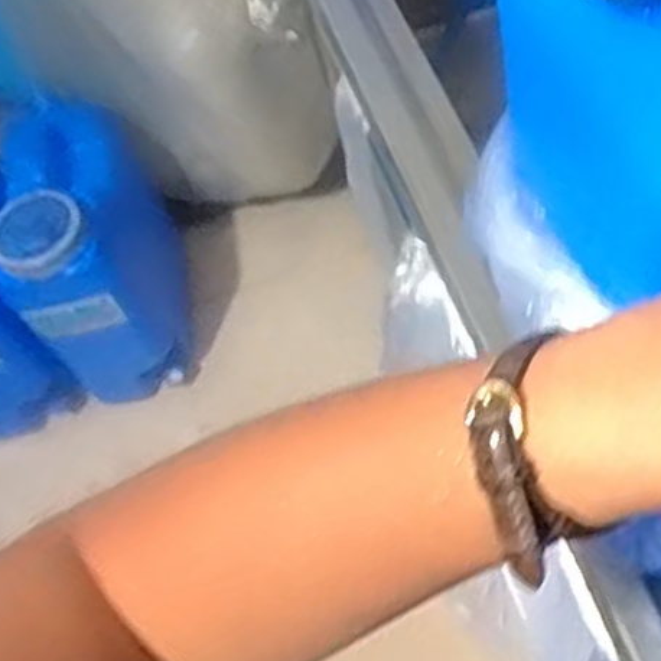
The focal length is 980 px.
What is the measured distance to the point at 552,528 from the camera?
0.232 m

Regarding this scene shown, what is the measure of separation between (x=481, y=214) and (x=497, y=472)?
0.179 m

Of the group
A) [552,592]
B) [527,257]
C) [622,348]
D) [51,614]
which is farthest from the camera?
[552,592]

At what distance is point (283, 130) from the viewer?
62.48 inches

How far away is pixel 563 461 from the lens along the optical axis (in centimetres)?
22.7

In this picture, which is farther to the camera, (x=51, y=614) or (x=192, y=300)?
(x=192, y=300)

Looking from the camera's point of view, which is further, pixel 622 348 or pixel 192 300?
pixel 192 300

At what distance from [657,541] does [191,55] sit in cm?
110.1

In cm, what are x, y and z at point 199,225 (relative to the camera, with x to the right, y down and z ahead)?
(-22.6, -19.1, 180.2)

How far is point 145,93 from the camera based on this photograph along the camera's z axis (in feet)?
4.917

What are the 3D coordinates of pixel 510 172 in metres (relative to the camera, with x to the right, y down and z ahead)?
(0.073, -0.064, 0.387)

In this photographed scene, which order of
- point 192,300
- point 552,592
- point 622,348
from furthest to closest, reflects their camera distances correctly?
point 192,300 → point 552,592 → point 622,348

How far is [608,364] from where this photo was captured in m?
0.224

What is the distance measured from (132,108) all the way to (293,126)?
0.802ft

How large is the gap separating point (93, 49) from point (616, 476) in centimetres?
138.4

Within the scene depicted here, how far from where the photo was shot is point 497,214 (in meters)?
0.380

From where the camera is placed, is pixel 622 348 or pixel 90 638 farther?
pixel 90 638

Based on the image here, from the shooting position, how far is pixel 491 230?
37.7 cm

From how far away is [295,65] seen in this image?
4.753 ft

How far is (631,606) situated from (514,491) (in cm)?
35.0

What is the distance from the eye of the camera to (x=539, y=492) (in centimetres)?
23.0

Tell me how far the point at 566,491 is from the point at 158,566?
5.06 inches

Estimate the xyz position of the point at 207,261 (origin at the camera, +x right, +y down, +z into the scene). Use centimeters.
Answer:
(-21.6, -12.8, 183.1)
